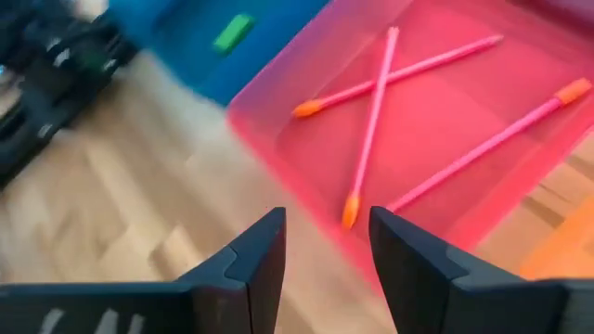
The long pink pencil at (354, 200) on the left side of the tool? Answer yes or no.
No
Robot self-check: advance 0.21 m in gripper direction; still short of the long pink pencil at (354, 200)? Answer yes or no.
No
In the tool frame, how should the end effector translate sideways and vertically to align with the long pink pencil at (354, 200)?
Right 0.032 m, then down 0.058 m
